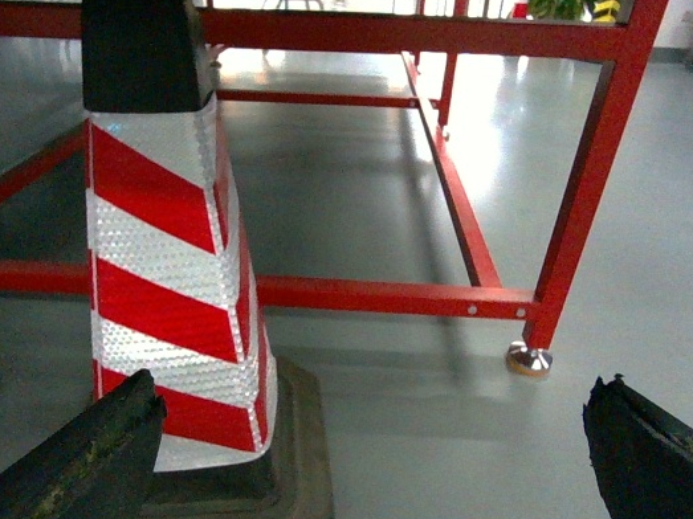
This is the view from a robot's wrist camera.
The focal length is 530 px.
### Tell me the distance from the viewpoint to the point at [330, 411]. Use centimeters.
Estimated at 84.7 cm.

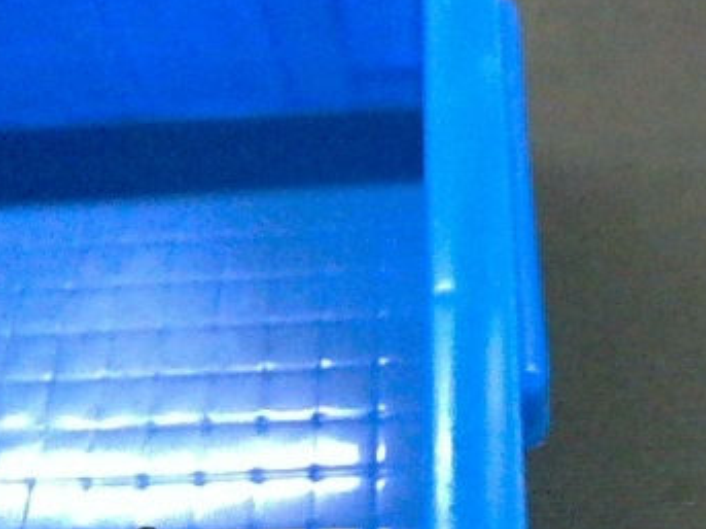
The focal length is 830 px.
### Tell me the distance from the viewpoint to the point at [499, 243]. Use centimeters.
Estimated at 14.5 cm.

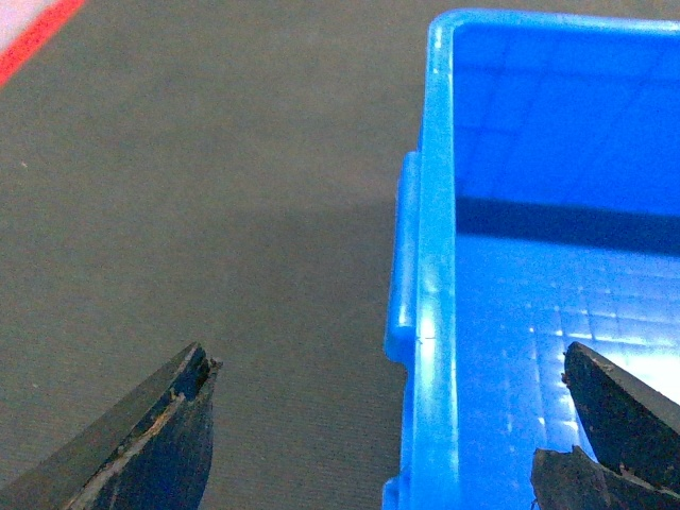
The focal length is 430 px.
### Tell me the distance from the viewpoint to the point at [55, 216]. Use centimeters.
Estimated at 39.1 cm.

